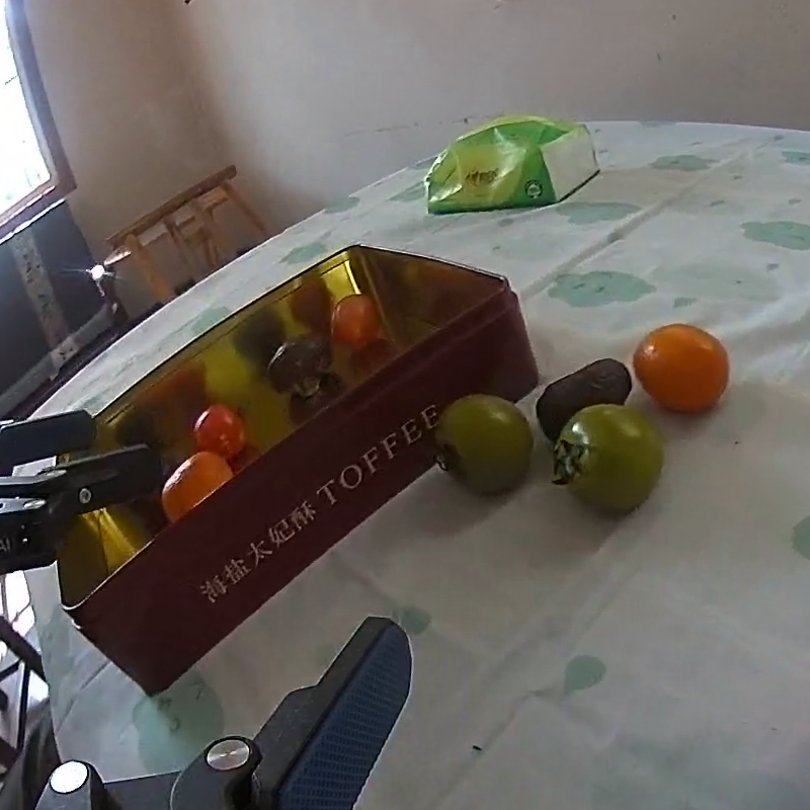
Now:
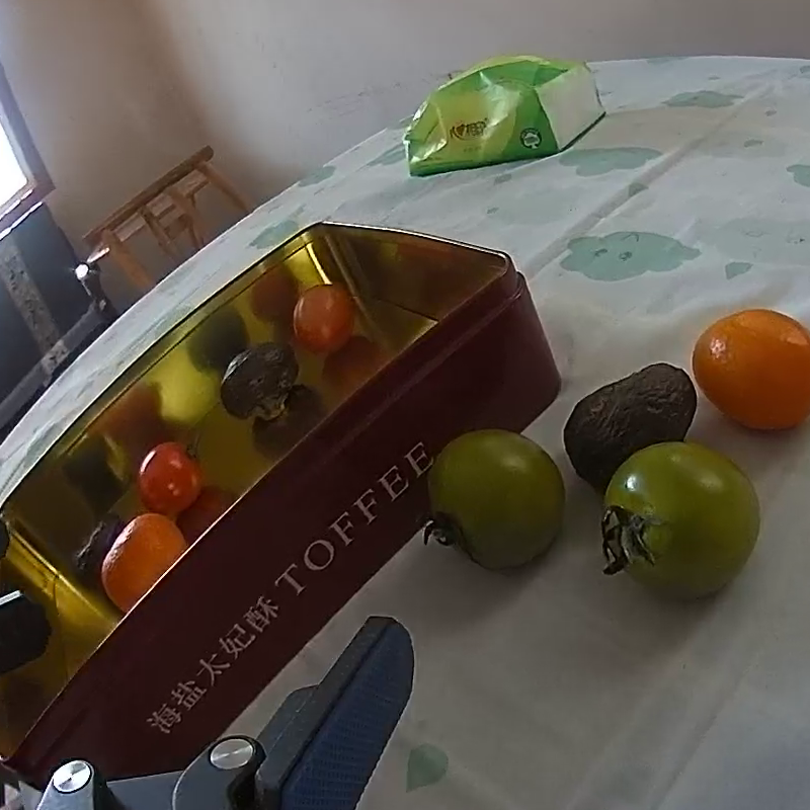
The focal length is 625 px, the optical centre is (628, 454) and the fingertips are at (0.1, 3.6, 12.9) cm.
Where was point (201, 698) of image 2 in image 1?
[245, 576]
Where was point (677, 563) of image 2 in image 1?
[600, 477]
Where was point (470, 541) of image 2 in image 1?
[462, 466]
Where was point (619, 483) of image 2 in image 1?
[567, 429]
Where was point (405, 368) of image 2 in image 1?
[415, 357]
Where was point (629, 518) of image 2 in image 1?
[571, 449]
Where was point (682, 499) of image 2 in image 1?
[608, 436]
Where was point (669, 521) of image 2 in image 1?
[597, 448]
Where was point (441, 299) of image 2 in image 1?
[449, 311]
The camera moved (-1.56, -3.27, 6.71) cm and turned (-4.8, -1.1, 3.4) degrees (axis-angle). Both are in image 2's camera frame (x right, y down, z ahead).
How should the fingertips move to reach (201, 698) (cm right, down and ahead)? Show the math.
Same point in image 1: (245, 576)
Lens distortion: too large to triangulate
Depth ≈ 13.8 cm
Right of the camera ≈ -12.2 cm
Down from the camera ≈ 7.0 cm
From the fingertips = (right, down, depth) - fingertips = (-12.2, 7.0, 13.8) - (0.1, 3.6, 12.9) = (-12.3, 3.4, 0.9) cm
If I closed now, would that point be between the fingertips? no
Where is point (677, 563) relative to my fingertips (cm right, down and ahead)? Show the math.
Same point in image 1: (600, 477)
Lens distortion: small
Corrected for the turn = (600, 477) rotated by (4.8, 1.1, -3.4) degrees = (612, 426)
Parallax in y = 426 - 563 = -137 px
Pixels from centre = 426 - 454 = -28 px
Depth = (focal length × move down - pixels from centre × move ahead) / parallax = (625 × (-3.27) - (-28) × 6.71) / (-137) = (-2043.75 - (-187.88)) / (-137) = -1855.87 / (-137) = 13.5 cm
Right of the camera = (x - centre x) × depth / focal length = (677 - 628) × 13.5 / 625 = 1.1 cm
Down from the camera = (y - centre y) × depth / focal length = (563 - 454) × 13.5 / 625 = 2.4 cm
From the fingertips = (right, down, depth) - fingertips = (1.1, 2.4, 13.5) - (0.1, 3.6, 12.9) = (1.0, -1.2, 0.6) cm
If I closed now, would that point be between the fingertips? maybe
